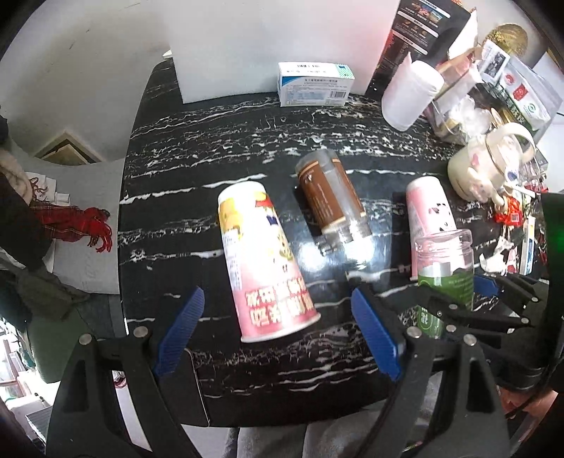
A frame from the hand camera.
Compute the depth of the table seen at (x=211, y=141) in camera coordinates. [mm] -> 323 millimeters.
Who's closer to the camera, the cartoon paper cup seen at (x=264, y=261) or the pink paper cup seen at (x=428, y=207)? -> The cartoon paper cup.
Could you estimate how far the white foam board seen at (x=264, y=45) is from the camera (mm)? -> 254 millimeters.
